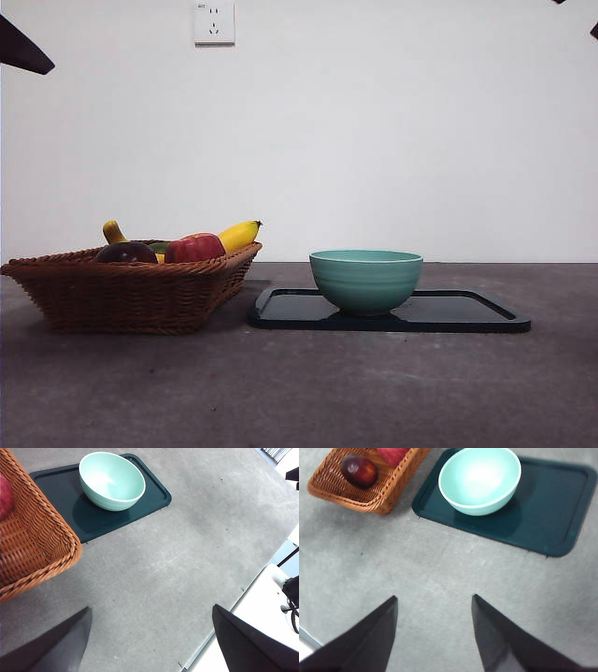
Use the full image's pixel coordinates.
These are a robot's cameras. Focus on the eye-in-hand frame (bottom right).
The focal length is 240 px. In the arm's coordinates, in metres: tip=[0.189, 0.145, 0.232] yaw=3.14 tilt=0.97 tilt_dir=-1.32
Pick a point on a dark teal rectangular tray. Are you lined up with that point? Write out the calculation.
Dark teal rectangular tray: at (555, 509)
Where the gripper would land if lowered straight down: (491, 656)
Error right in the image: about 0.118 m
Error up in the image: about 0.193 m
Image right, in the arm's axes = (cos(yaw), sin(yaw)) = (cos(3.14), sin(3.14)) = (-1.000, 0.002)
Image up, in the arm's axes = (-sin(yaw), cos(yaw)) = (-0.002, -1.000)
Move = error right * image right + error up * image up = 0.118 * (-1.000, 0.002) + 0.193 * (-0.002, -1.000) = (-0.118, -0.193) m
New position = tip + move = (0.189, 0.145) + (-0.118, -0.193) = (0.071, -0.048) m
Distance to move = sqrt((-0.118)^2 + (-0.193)^2) = 0.226 m
Lined up (within 0.02 m)? 0.226 >= 0.02, so no
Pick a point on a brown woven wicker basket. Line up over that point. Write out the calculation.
Brown woven wicker basket: at (389, 489)
Where the gripper would land if lowered straight down: (491, 656)
Error right in the image: about -0.125 m
Error up in the image: about 0.245 m
Image right, in the arm's axes = (cos(yaw), sin(yaw)) = (cos(3.14), sin(3.14)) = (-1.000, 0.002)
Image up, in the arm's axes = (-sin(yaw), cos(yaw)) = (-0.002, -1.000)
Move = error right * image right + error up * image up = -0.125 * (-1.000, 0.002) + 0.245 * (-0.002, -1.000) = (0.125, -0.245) m
New position = tip + move = (0.189, 0.145) + (0.125, -0.245) = (0.314, -0.100) m
Distance to move = sqrt(0.125^2 + (-0.245)^2) = 0.275 m
Lined up already (within 0.02 m)? 0.275 >= 0.02, so no
